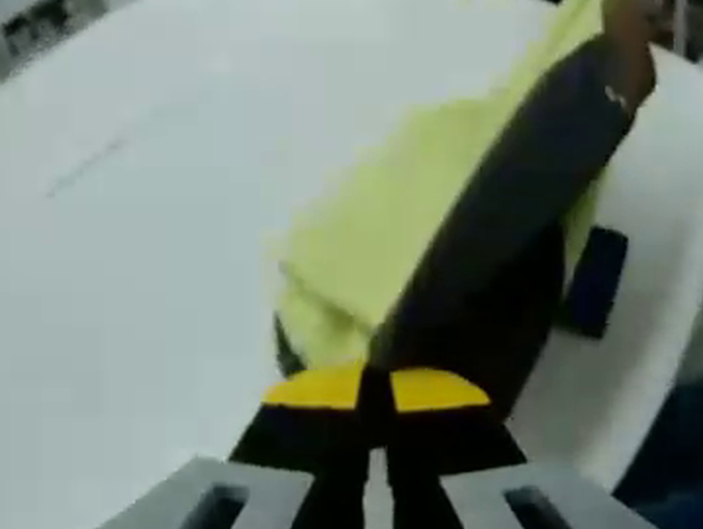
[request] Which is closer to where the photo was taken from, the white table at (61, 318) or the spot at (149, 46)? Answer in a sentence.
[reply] Of the white table at (61, 318) and the spot at (149, 46), the camera is closer to the white table at (61, 318).
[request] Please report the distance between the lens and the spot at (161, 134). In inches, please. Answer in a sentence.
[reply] The estimated depth of the spot at (161, 134) from the camera is 17.0 in.
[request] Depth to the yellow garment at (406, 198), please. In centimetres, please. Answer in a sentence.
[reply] Along the camera's viewing axis, the yellow garment at (406, 198) is 32.4 cm out.
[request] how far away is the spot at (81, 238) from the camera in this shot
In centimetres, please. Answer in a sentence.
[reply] From the viewpoint of this photo, the spot at (81, 238) is 36.0 cm away.
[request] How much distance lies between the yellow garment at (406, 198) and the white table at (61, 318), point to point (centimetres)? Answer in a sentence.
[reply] A straight line from the yellow garment at (406, 198) to the white table at (61, 318) would be 32.5 cm long.
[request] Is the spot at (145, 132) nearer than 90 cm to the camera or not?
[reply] yes
